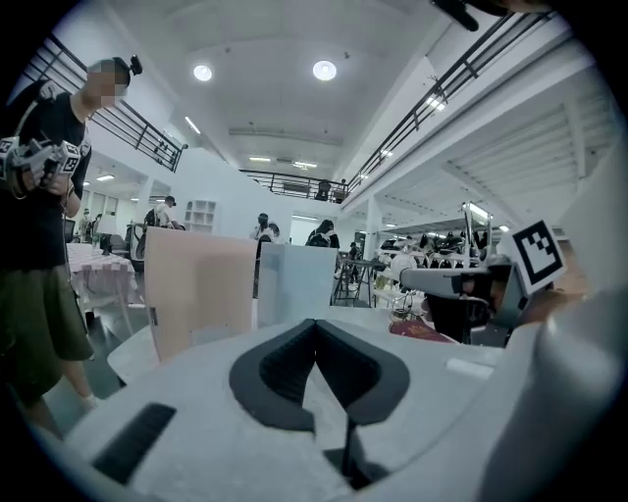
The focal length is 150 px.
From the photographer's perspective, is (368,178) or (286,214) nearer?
(368,178)

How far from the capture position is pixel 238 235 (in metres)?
3.593

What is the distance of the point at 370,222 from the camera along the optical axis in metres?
2.997

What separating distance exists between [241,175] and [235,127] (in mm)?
4055

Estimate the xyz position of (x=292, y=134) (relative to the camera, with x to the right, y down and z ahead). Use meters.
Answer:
(-0.900, -4.880, 5.620)

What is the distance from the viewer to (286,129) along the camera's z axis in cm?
538.0

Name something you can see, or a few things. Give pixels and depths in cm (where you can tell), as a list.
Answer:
- pale box (295, 283)
- pink box (199, 289): 25.6 cm

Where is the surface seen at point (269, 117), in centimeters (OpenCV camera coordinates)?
(-174.4, -509.6, 466.4)

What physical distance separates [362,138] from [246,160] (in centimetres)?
638.0

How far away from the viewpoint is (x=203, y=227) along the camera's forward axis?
3.274 meters

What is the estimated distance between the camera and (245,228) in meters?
3.613

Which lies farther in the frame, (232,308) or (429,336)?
(429,336)

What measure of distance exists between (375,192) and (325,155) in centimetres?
531.8

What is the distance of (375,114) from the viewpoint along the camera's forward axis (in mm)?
3179

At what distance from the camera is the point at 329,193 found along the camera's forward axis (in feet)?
18.398

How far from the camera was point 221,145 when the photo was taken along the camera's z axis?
5.397 meters

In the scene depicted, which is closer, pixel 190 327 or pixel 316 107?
pixel 190 327

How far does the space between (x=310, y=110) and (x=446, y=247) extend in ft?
19.406
